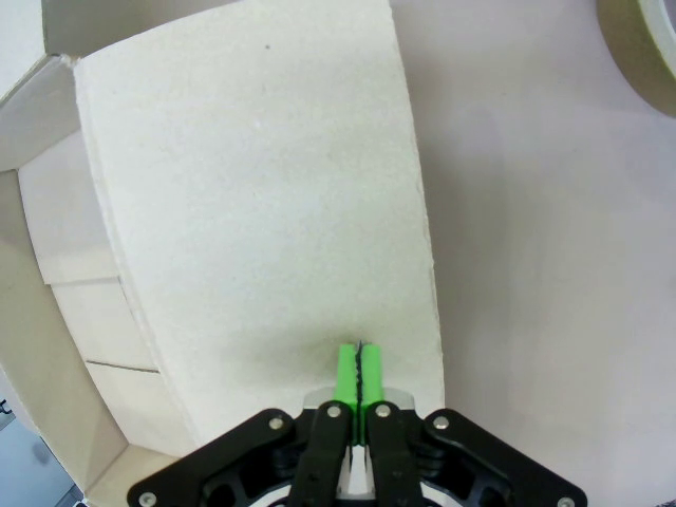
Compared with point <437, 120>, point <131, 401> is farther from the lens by 6.1 inches.
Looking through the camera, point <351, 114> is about 4.1 inches away.
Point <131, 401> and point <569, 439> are 16.3 inches apart.
